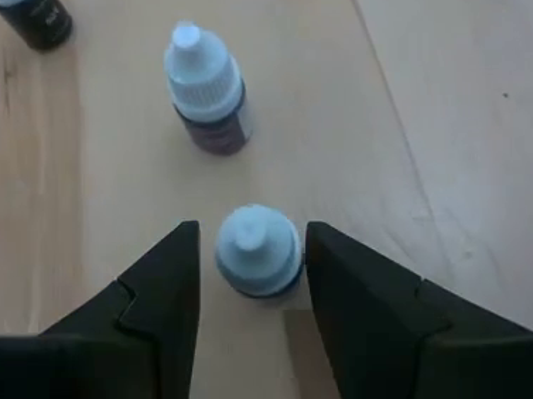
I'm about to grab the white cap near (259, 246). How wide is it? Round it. roughly 2 cm
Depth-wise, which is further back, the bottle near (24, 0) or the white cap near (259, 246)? the bottle
